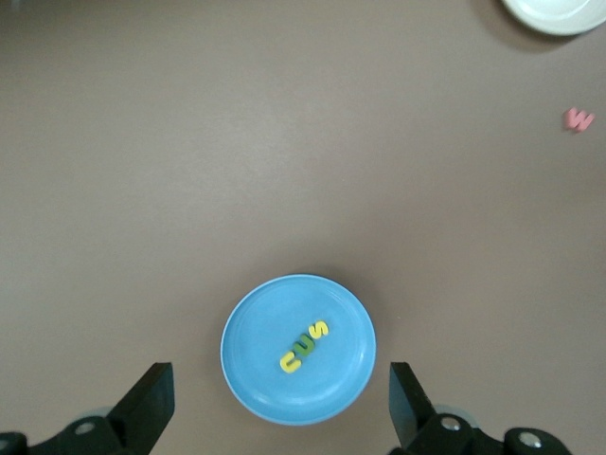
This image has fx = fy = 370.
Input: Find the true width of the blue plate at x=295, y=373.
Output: 7.7in
